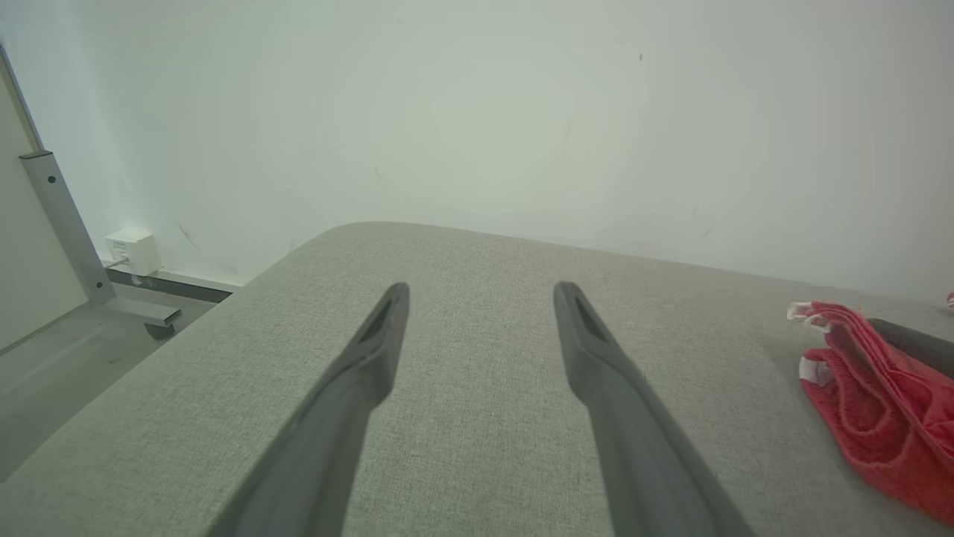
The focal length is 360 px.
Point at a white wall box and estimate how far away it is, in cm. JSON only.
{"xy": [133, 250], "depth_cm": 81.0}
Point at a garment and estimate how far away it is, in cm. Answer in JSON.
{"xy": [871, 403], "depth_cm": 21.8}
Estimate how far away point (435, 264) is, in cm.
41.1
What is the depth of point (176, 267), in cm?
85.3
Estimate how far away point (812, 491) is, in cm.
20.6
